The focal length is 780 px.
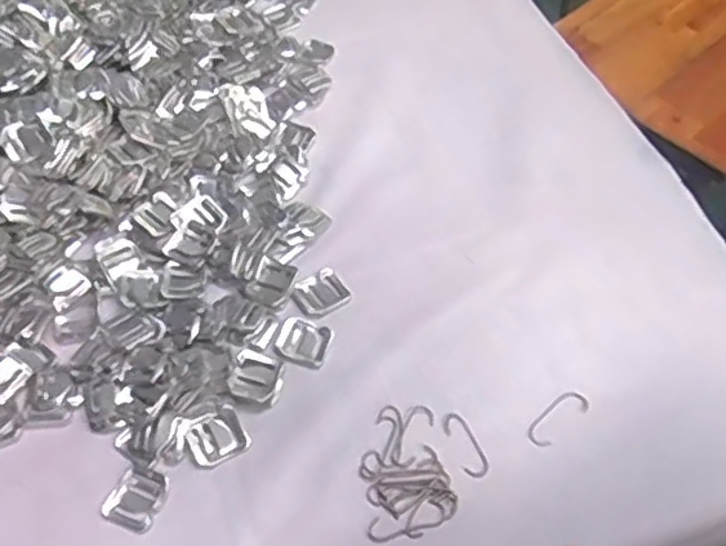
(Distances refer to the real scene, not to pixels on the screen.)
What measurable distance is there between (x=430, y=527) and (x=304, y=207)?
0.252 m

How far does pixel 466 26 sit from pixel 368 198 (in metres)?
0.209

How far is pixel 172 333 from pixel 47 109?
0.205m

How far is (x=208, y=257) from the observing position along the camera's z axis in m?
0.552

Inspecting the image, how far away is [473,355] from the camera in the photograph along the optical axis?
51.4cm

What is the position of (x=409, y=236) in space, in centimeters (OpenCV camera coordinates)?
(3.5, -2.7, 58.1)

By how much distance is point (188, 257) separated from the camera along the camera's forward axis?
0.550 m

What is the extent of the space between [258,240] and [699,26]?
700mm

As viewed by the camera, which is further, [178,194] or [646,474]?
[178,194]

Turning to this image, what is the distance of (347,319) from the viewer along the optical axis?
0.532 metres

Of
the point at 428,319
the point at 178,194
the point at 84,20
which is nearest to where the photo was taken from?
the point at 428,319

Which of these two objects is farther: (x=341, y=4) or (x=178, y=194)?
(x=341, y=4)

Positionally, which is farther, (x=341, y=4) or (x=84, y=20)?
(x=341, y=4)

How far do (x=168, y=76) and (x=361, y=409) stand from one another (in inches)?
13.13

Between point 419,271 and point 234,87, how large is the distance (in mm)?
230

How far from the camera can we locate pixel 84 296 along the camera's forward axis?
21.11 inches

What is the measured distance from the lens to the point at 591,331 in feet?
1.711

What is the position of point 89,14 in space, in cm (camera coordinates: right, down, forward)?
(-23.3, -22.0, 66.2)

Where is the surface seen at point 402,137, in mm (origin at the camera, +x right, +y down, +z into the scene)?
(33, -111, 638)

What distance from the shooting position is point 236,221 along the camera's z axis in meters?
0.568

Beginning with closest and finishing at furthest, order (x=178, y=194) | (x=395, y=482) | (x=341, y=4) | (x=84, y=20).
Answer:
(x=395, y=482) → (x=178, y=194) → (x=84, y=20) → (x=341, y=4)

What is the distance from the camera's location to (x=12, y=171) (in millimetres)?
552

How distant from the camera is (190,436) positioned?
0.477m
